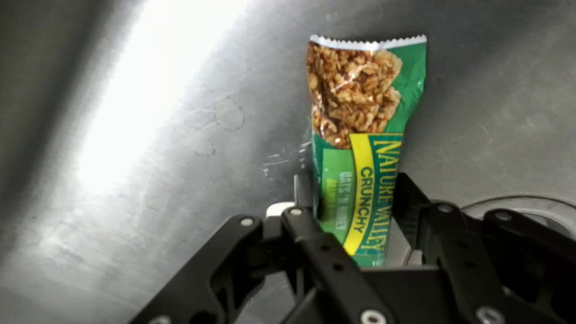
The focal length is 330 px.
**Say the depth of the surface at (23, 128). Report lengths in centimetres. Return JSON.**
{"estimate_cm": 16}

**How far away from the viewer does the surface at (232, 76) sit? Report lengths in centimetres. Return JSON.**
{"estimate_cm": 15}

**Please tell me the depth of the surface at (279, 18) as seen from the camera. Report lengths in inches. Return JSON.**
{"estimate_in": 6}

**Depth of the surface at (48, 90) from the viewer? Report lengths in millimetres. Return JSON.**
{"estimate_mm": 157}

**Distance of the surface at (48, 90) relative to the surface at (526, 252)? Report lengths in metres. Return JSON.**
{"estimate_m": 0.21}

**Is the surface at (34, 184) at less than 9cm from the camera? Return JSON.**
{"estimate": false}

